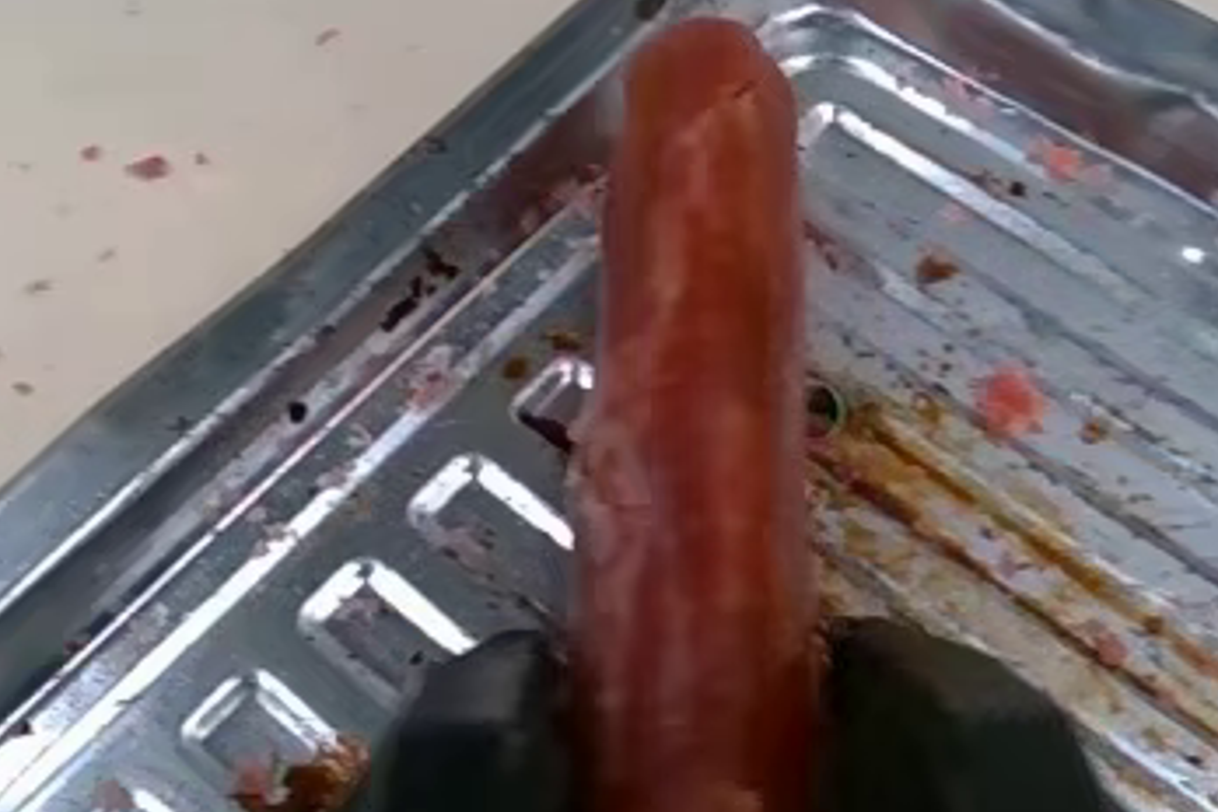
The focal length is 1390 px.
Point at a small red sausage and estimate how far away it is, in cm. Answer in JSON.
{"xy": [694, 523], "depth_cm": 9.0}
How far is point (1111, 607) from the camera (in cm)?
11.7
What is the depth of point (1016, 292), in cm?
13.2
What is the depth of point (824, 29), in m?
0.147
